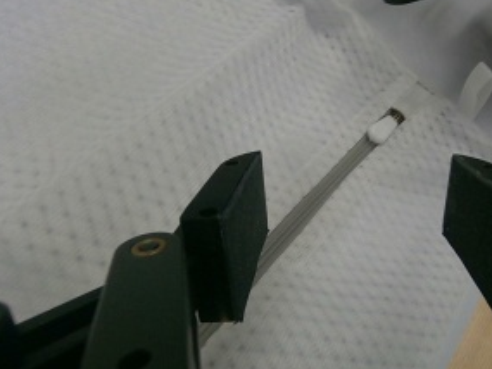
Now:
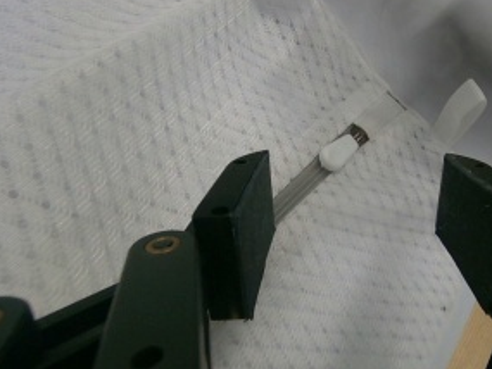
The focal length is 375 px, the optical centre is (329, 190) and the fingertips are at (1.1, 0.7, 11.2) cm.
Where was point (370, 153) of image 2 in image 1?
[407, 129]
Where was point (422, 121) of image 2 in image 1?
[447, 102]
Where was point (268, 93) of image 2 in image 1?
[325, 90]
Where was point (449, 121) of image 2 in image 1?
[469, 98]
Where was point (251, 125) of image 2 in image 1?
[315, 113]
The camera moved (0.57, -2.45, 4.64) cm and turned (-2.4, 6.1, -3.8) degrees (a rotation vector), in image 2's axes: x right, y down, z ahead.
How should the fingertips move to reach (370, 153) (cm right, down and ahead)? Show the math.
Same point in image 1: (407, 129)
Lens distortion: small
Without the rotation = (407, 129) rotated by (2.4, -6.1, 3.8) degrees = (371, 118)
Disparity in y = 118 - 153 = -35 px
Pixels from centre = 118 - 190 = -72 px
Depth = (focal length * move down - pixels from centre * move ahead) / disparity = (375 * (-2.45) - (-72) * 4.64) / (-35) = (-918.75 - (-334.08)) / (-35) = -584.67 / (-35) = 16.7 cm
Right of the camera = (x - centre x) * depth / focal length = (370 - 329) * 16.7 / 375 = 1.8 cm
Down from the camera = (y - centre y) * depth / focal length = (153 - 190) * 16.7 / 375 = -1.6 cm
Offset = (right, down, depth) - fingertips = (1.8, -1.6, 16.7) - (1.1, 0.7, 11.2) = (0.7, -2.3, 5.5) cm
Between the fingers? no
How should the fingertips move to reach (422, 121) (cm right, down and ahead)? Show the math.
Same point in image 1: (447, 102)
Lens distortion: small
Without the rotation = (447, 102) rotated by (2.4, -6.1, 3.8) degrees = (411, 95)
Disparity in y = 95 - 121 = -26 px
Pixels from centre = 95 - 190 = -95 px
Depth = (focal length * move down - pixels from centre * move ahead) / disparity = (375 * (-2.45) - (-95) * 4.64) / (-26) = (-918.75 - (-440.8)) / (-26) = -477.95 / (-26) = 18.4 cm
Right of the camera = (x - centre x) * depth / focal length = (422 - 329) * 18.4 / 375 = 4.6 cm
Down from the camera = (y - centre y) * depth / focal length = (121 - 190) * 18.4 / 375 = -3.4 cm
Offset = (right, down, depth) - fingertips = (4.6, -3.4, 18.4) - (1.1, 0.7, 11.2) = (3.5, -4.1, 7.2) cm
Between the fingers? no
